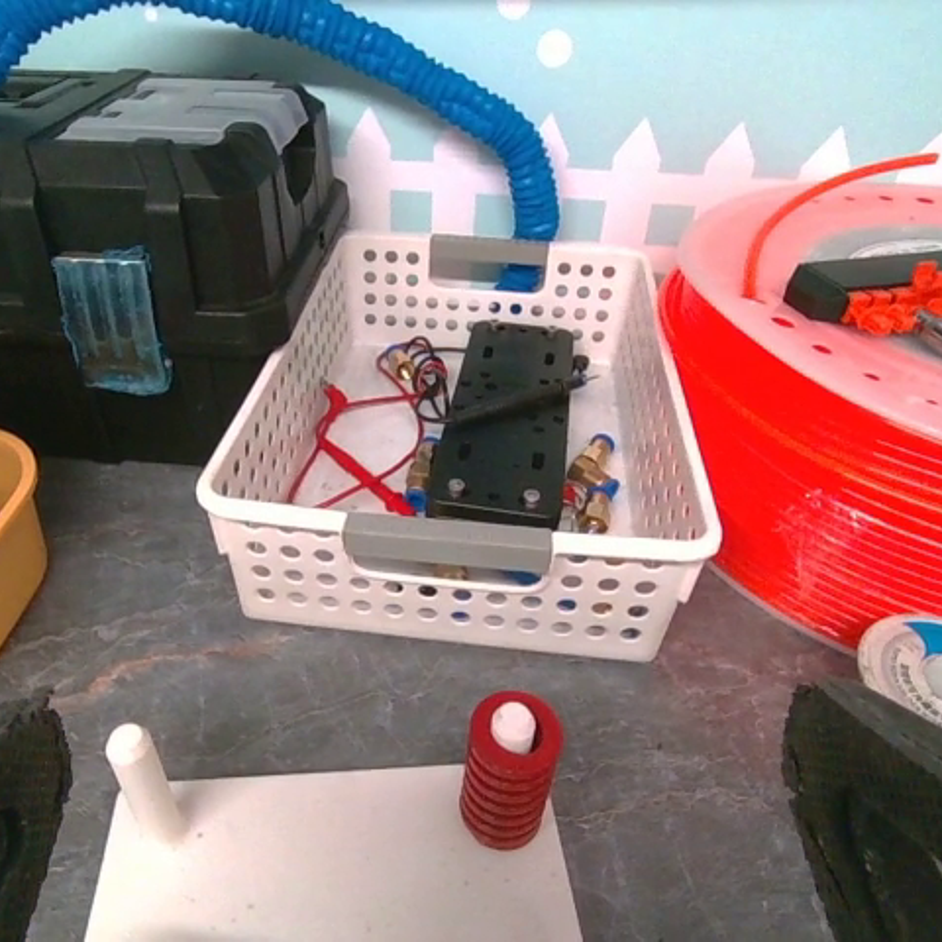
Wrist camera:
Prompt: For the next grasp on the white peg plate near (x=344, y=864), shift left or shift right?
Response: Left, no doubt.

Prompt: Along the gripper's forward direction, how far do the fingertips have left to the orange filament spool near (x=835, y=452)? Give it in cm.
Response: 20.9 cm along the approach axis.

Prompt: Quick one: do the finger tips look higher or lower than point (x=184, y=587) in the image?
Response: In the image, the finger tips appear lower than point (x=184, y=587).

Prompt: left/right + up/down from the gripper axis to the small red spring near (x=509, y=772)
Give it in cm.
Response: The in-plane displacement from the gripper axis to the small red spring near (x=509, y=772) amounts to 3.1 cm right and 11.4 cm down.

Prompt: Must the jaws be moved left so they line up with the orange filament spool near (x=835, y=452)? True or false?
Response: false

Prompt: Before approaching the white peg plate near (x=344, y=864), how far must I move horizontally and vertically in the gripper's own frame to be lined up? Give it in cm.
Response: To center the white peg plate near (x=344, y=864) on the tool axis, the gripper moves 2.0 cm left and 16.3 cm down.

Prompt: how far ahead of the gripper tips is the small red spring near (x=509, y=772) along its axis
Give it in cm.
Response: 9.5 cm or so.

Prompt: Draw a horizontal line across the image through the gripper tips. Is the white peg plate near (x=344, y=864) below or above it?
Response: The white peg plate near (x=344, y=864) appears below the gripper tips in the image.

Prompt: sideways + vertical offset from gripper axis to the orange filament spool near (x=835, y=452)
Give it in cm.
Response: Move the gripper 17.3 cm right and 6.0 cm down.

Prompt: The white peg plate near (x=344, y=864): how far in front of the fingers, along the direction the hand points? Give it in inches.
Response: Roughly 3.8 in.

